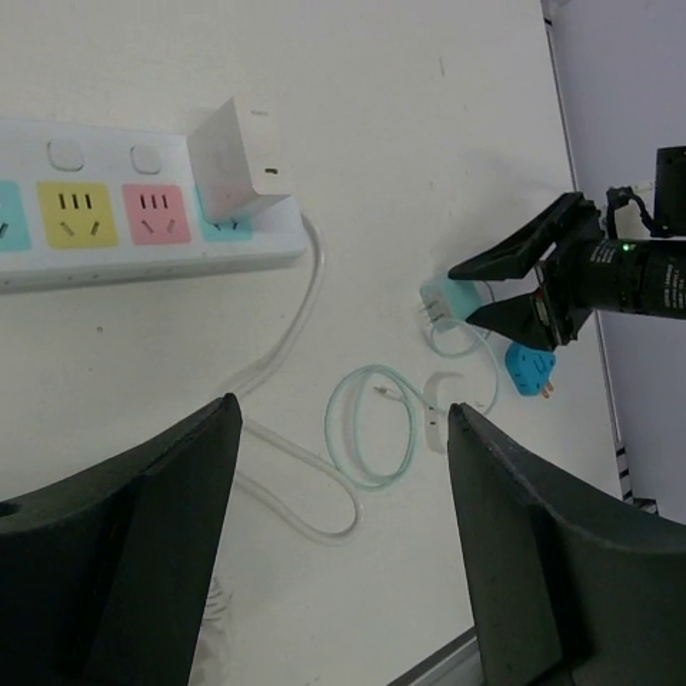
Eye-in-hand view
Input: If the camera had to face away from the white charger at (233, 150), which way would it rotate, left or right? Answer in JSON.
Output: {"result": "right"}
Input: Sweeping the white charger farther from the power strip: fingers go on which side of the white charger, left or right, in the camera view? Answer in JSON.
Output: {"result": "left"}
